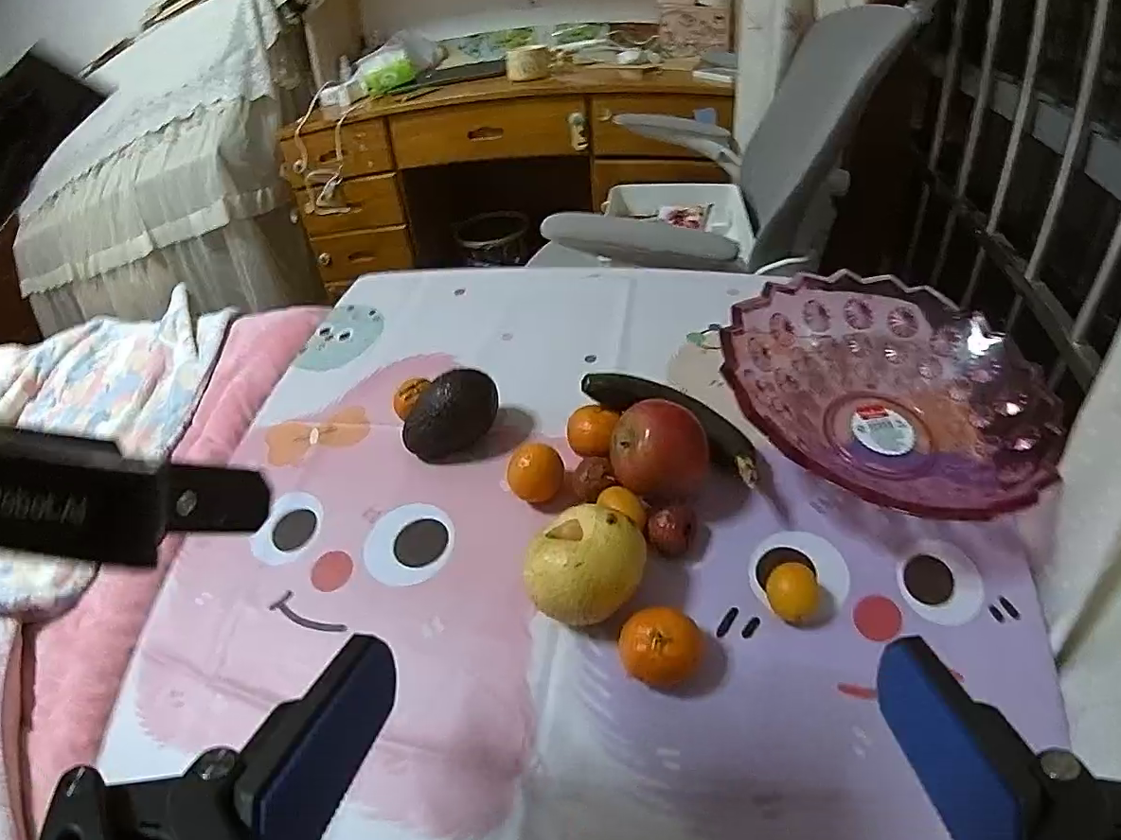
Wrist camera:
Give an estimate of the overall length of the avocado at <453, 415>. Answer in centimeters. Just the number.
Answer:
8.1
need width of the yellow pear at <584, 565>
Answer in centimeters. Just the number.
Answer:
7.1
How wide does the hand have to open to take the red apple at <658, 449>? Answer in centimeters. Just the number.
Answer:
6.2
